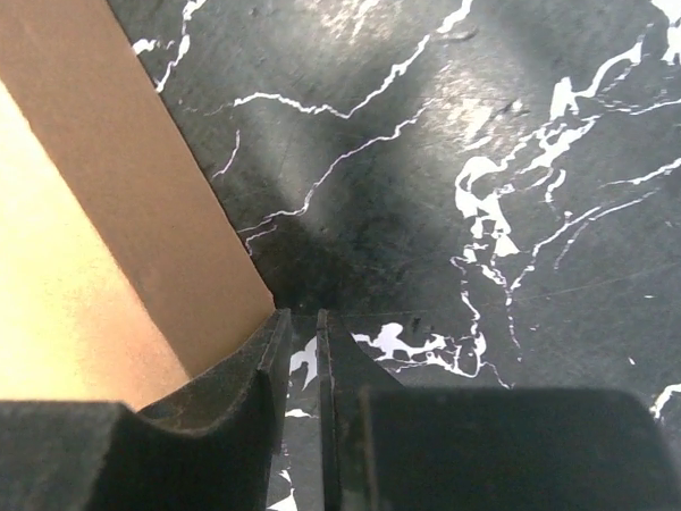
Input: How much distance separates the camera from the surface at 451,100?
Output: roughly 135 mm
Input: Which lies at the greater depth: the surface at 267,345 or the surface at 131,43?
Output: the surface at 131,43
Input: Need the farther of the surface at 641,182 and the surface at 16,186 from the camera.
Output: the surface at 641,182
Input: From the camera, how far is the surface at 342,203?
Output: roughly 147 mm
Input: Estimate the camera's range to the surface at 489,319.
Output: roughly 155 mm
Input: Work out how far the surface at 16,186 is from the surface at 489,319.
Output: roughly 134 mm
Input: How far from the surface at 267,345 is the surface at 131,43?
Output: roughly 94 mm
